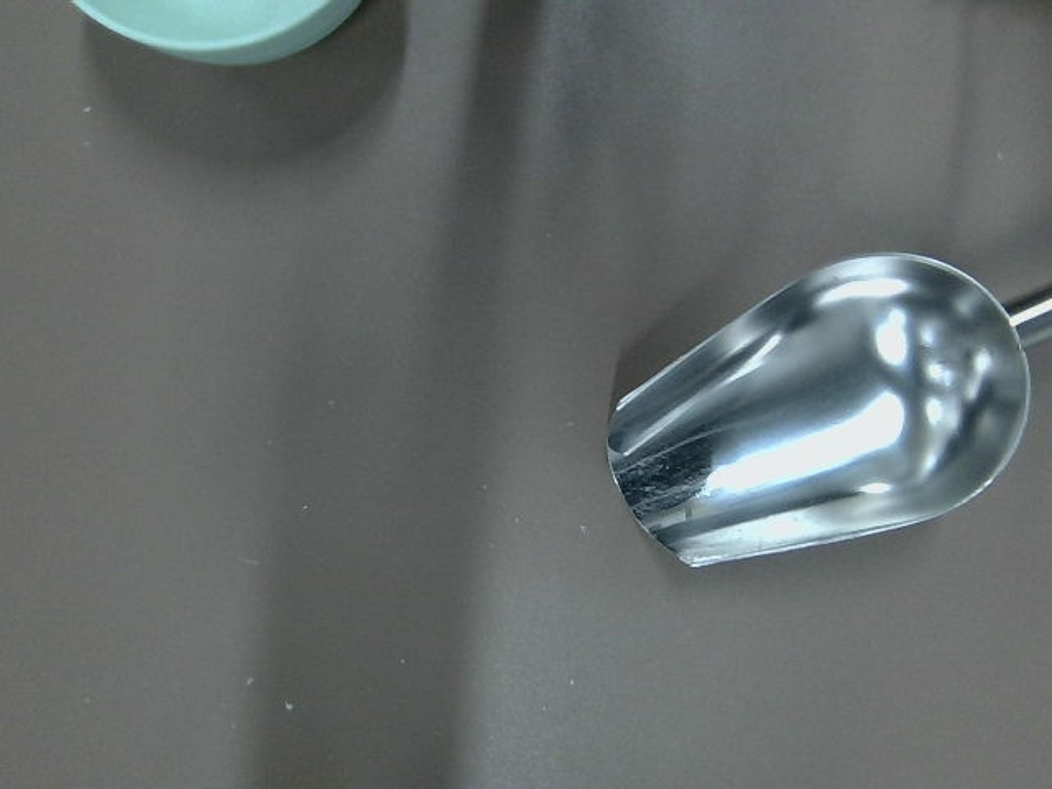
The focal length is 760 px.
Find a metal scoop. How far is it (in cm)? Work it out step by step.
Pixel: (857, 406)
Opposite edges: (807, 276), (867, 532)
Apparent size = √((867 − 807)² + (532 − 276)²) = 263 px
Real size ≈ 9.8 cm
Depth = focal length × real size ÷ apparent size = 760 × 9.8 ÷ 263 = 28.3 cm
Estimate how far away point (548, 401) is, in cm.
31.1
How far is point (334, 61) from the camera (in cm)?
31.2
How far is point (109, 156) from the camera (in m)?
0.315
